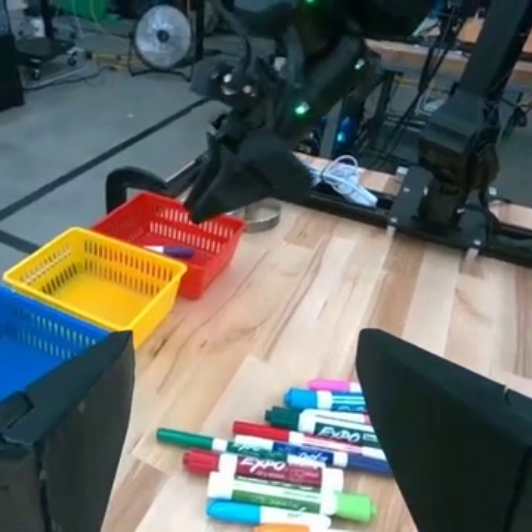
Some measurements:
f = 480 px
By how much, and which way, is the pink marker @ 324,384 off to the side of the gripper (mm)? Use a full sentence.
The left-right offset of the pink marker @ 324,384 with respect to the end effector is 96 millimetres to the right.

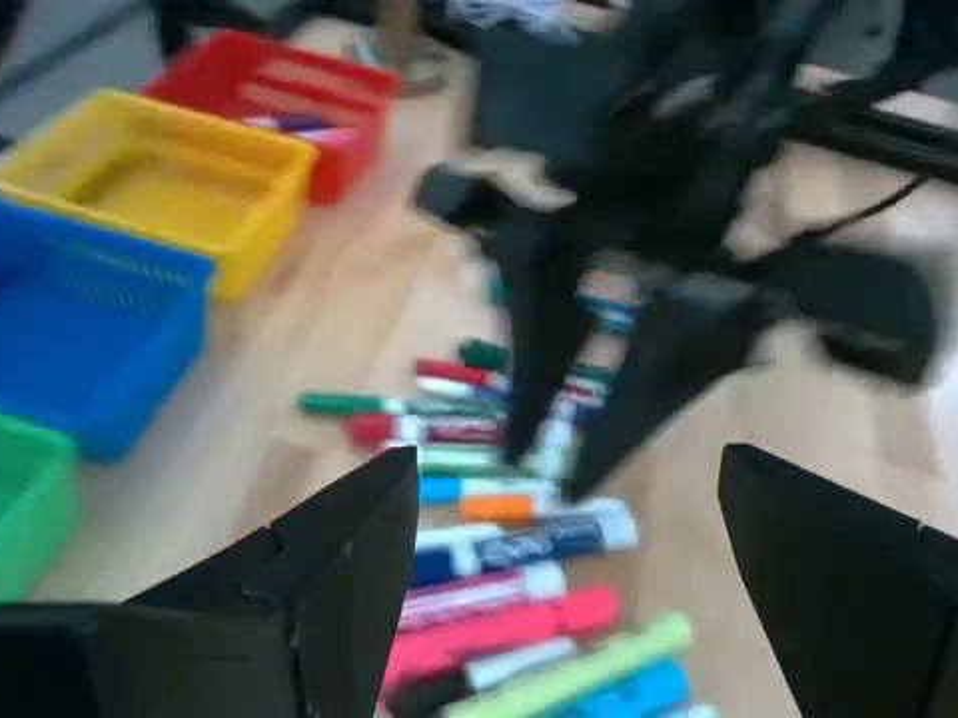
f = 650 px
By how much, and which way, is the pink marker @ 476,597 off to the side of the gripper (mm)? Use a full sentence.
The left-right offset of the pink marker @ 476,597 with respect to the end effector is 29 millimetres to the left.

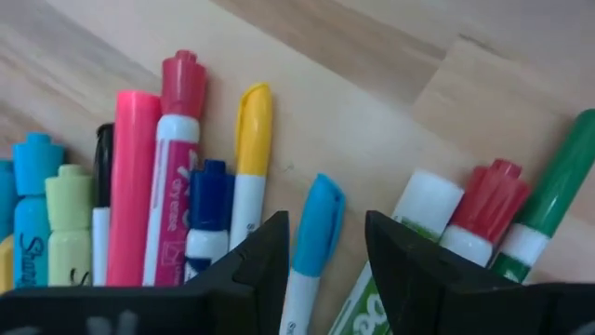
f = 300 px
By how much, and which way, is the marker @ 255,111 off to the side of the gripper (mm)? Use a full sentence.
The left-right offset of the marker @ 255,111 with respect to the end effector is 28 millimetres to the left.

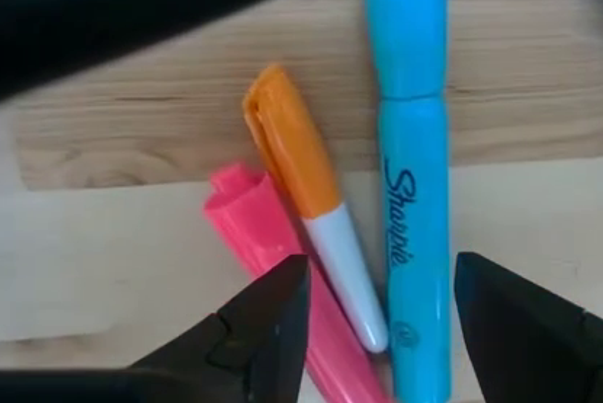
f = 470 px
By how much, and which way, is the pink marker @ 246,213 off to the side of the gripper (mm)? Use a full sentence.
The left-right offset of the pink marker @ 246,213 with respect to the end effector is 34 millimetres to the left.

